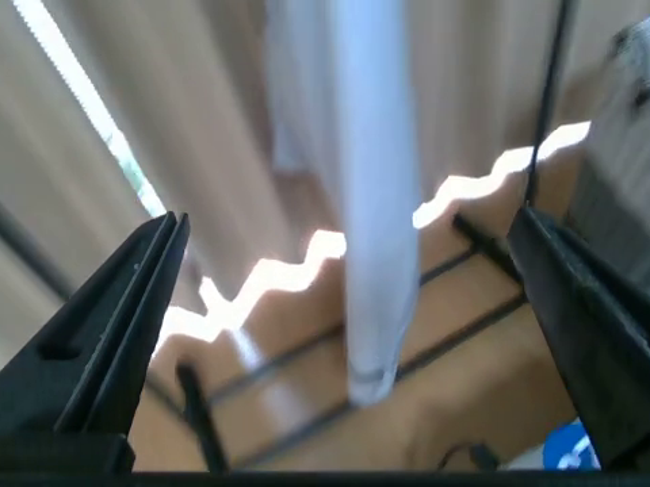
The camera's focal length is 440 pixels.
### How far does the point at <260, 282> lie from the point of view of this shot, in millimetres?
1002 mm

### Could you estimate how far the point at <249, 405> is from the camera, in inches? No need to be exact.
33 in

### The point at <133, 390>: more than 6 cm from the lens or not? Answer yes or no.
yes

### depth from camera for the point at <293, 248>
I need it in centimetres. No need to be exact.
97 cm

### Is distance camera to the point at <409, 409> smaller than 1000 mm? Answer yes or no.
yes

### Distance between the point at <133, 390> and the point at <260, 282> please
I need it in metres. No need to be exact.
0.89 m

